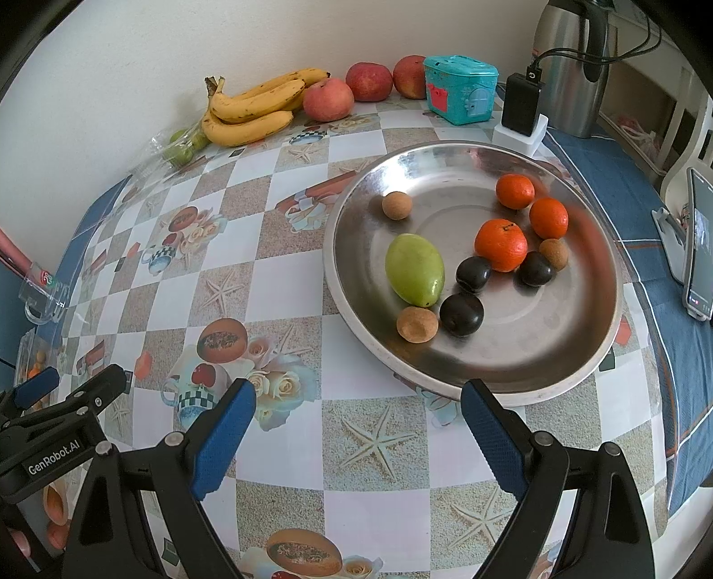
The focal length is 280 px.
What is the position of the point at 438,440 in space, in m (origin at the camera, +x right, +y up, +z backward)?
(0.051, -0.092, -0.146)

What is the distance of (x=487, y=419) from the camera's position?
0.265 feet

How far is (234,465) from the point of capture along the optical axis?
0.507 ft

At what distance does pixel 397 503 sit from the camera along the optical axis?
0.426 ft

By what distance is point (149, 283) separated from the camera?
0.26 metres

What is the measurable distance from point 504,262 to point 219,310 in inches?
9.11

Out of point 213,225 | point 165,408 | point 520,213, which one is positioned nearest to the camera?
point 165,408

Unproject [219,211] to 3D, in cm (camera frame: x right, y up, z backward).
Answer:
(-16.2, 9.5, -29.0)

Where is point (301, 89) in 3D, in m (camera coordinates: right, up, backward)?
(-0.081, 0.301, -0.327)

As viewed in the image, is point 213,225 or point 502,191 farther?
point 213,225

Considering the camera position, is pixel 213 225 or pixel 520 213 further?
pixel 213 225

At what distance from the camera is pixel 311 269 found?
0.22 m

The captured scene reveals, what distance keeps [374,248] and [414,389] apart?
0.11 metres

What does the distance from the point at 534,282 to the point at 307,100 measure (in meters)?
0.36

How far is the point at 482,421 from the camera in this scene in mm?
84

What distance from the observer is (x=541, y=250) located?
17.9 centimetres

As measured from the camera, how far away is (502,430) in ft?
0.23

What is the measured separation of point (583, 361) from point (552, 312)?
0.180 ft

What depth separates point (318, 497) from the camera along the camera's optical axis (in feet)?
0.45

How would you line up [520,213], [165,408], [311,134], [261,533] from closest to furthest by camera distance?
[261,533]
[165,408]
[520,213]
[311,134]

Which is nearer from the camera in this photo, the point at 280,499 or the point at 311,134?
the point at 280,499

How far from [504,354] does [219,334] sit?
220 millimetres

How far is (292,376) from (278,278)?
3.35 inches
